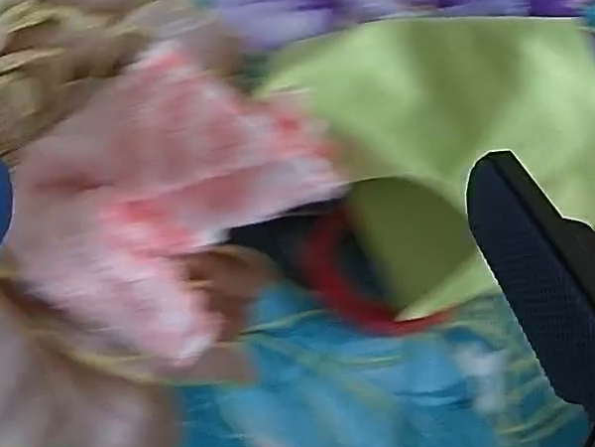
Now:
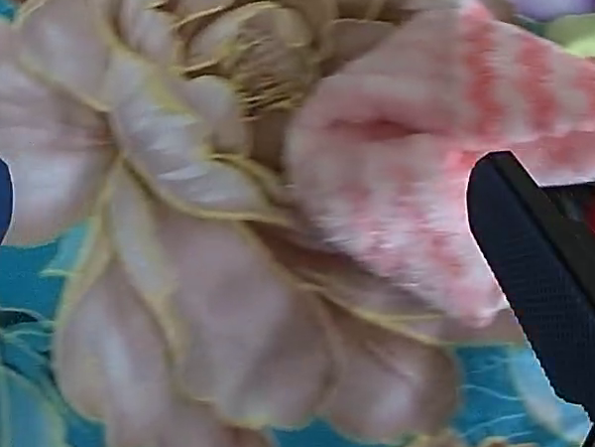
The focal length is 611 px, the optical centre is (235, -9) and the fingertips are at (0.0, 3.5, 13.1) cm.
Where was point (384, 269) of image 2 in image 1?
[82, 315]
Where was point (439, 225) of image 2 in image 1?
[114, 274]
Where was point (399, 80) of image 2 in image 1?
[80, 139]
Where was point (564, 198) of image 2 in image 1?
[284, 234]
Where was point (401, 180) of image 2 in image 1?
[71, 233]
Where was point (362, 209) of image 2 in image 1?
[49, 262]
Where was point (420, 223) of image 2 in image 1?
[95, 271]
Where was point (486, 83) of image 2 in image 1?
[132, 137]
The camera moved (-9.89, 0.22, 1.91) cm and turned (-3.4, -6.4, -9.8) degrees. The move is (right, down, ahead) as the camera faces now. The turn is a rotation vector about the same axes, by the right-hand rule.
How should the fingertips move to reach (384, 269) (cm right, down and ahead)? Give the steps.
In image 1: (82, 315)
Lens distortion: too large to triangulate
Depth: about 18.5 cm
Right of the camera: about 5.0 cm
Down from the camera: about 9.3 cm
Offset = (right, down, depth) - fingertips = (5.0, 9.3, 18.5) - (0.0, 3.5, 13.1) = (5.0, 5.8, 5.4) cm
If I closed now, would that point be between the fingertips? no
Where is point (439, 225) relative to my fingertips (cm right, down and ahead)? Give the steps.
In image 1: (114, 274)
Lens distortion: too large to triangulate
Depth: about 17.7 cm
Right of the camera: about 6.5 cm
Down from the camera: about 7.5 cm
Offset = (right, down, depth) - fingertips = (6.5, 7.5, 17.7) - (0.0, 3.5, 13.1) = (6.5, 4.0, 4.6) cm
If I closed now, would that point be between the fingertips? no
